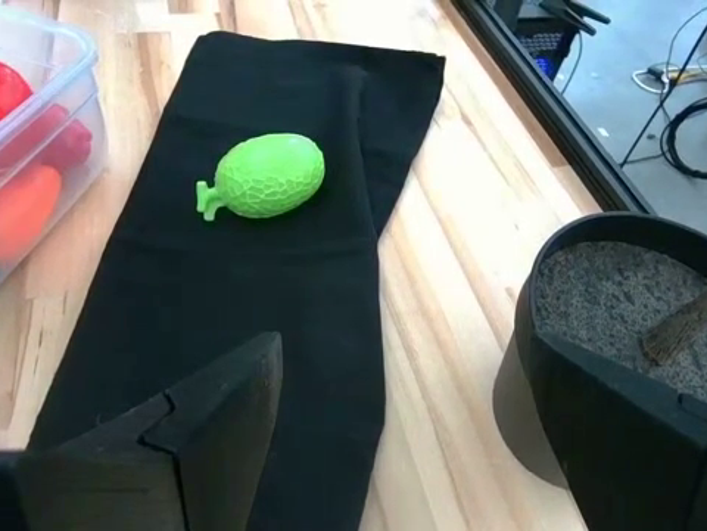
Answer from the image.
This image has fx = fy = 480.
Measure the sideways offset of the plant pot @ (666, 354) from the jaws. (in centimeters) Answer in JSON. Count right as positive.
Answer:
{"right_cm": 11}
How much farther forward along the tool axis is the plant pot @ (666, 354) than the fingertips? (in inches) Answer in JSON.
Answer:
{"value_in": 3}
